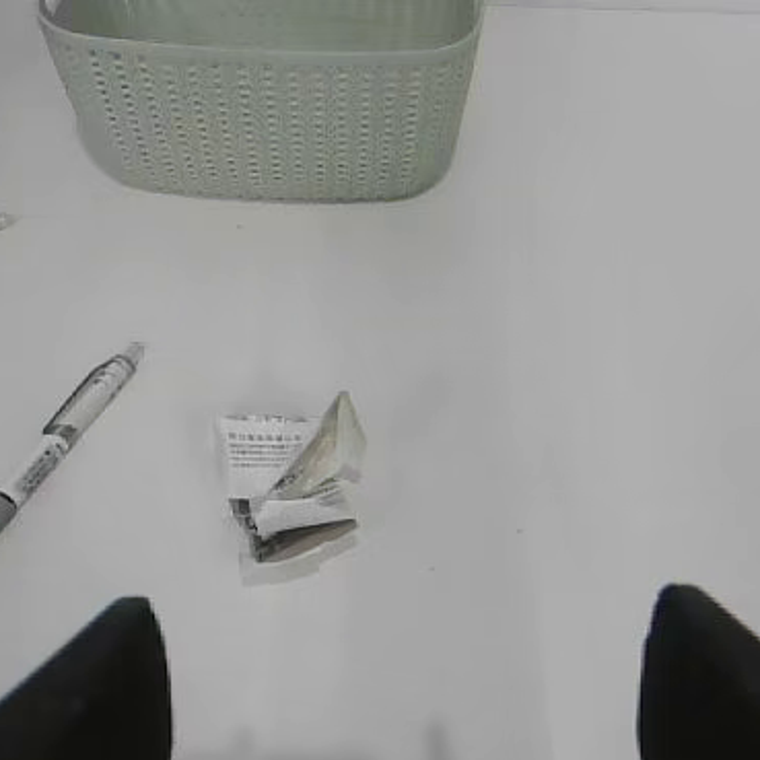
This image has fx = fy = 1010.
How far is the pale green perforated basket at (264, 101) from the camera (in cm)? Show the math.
Real span ≈ 18.9 cm
Opposite edges: (71, 101), (466, 101)
Span in pixels = 466 − 71 = 395 px
Distance = focal length × real span / span in pixels = 1010 × 18.9 / 395 = 48.3 cm
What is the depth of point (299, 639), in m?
0.37
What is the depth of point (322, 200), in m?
0.52
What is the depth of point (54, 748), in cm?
8.6
